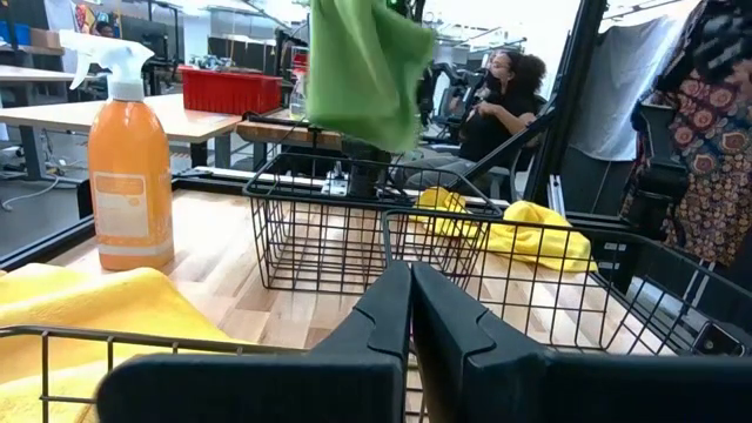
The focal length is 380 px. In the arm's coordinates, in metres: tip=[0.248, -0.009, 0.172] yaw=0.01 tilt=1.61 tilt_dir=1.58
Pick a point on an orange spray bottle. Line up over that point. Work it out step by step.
Orange spray bottle: pixel (129, 147)
Going straight down, the gripper lands: below the picture
Gap right in the picture ≈ -0.279 m
Gap up in the picture ≈ 0.312 m
Picture right, in the arm's axes = (cos(yaw), sin(yaw)) = (cos(0.01), sin(0.01)) = (1.000, 0.010)
Picture up, in the arm's axes = (-sin(yaw), cos(yaw)) = (-0.010, 1.000)
Move = gap right × picture right + gap up × picture up = -0.279 × (1.000, 0.010) + 0.312 × (-0.010, 1.000) = (-0.282, 0.309) m
New position = tip + move = (0.248, -0.009) + (-0.282, 0.309) = (-0.034, 0.300) m
Length of the move = √((-0.282)² + 0.309²) = 0.418 m
Already lined up (within 0.02 m)? 0.418 ≥ 0.02, so no
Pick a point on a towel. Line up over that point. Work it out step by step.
Towel: pixel (129, 301)
Going straight down, the gripper lands: below the picture
Gap right in the picture ≈ -0.222 m
Gap up in the picture ≈ 0.202 m
Picture right, in the arm's axes = (cos(yaw), sin(yaw)) = (cos(0.01), sin(0.01)) = (1.000, 0.010)
Picture up, in the arm's axes = (-sin(yaw), cos(yaw)) = (-0.010, 1.000)
Move = gap right × picture right + gap up × picture up = -0.222 × (1.000, 0.010) + 0.202 × (-0.010, 1.000) = (-0.224, 0.200) m
New position = tip + move = (0.248, -0.009) + (-0.224, 0.200) = (0.024, 0.191) m
Length of the move = √((-0.224)² + 0.200²) = 0.300 m
Already lined up (within 0.02 m)? 0.300 ≥ 0.02, so no
